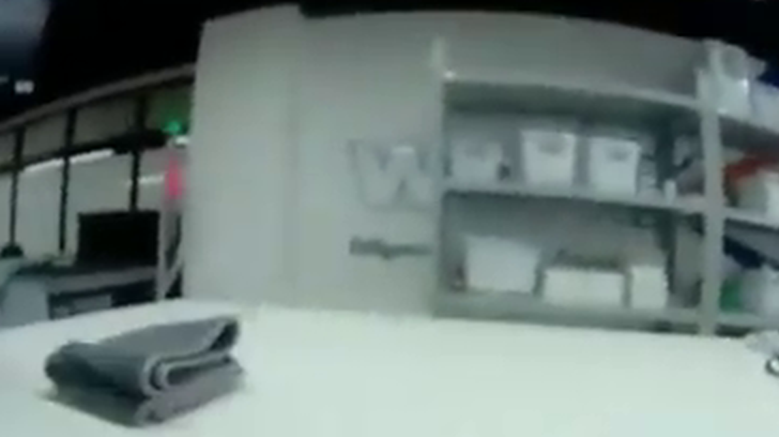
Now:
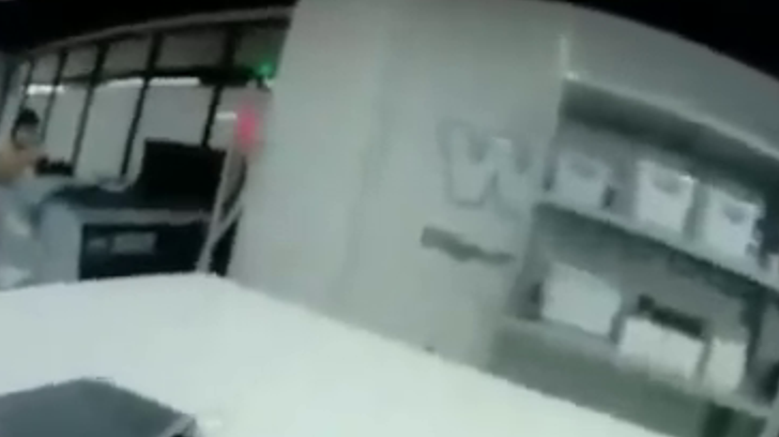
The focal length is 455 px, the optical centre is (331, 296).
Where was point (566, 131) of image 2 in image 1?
[453, 123]
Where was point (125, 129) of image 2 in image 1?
[55, 208]
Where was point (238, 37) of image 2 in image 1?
[146, 103]
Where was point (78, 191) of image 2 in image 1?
[32, 268]
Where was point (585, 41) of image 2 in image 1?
[458, 41]
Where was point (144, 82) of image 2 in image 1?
[64, 161]
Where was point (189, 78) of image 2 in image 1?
[105, 150]
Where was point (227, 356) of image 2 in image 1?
hidden
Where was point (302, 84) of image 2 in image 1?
[215, 133]
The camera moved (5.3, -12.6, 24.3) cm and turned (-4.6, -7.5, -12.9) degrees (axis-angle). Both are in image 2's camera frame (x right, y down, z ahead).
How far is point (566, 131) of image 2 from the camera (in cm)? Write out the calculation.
In image 1: (453, 123)
Lens distortion: too large to triangulate
Depth by eye ≈ 211.4 cm
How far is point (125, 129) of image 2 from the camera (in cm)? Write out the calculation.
In image 1: (55, 208)
Lens distortion: too large to triangulate
Depth by eye ≈ 410.0 cm
